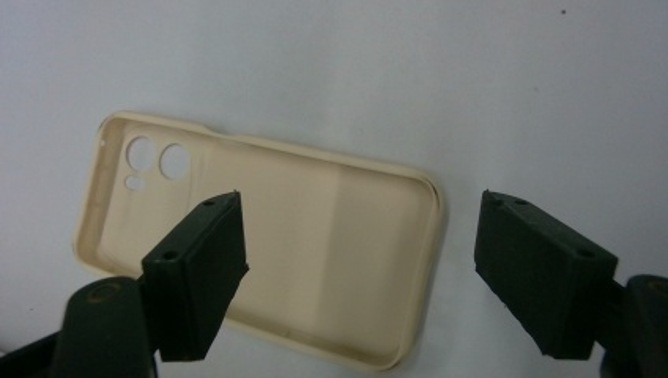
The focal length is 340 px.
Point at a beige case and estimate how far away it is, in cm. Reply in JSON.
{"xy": [342, 211], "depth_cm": 15.0}
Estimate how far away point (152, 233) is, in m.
0.174
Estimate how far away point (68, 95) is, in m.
0.195
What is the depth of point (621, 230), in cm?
12.4
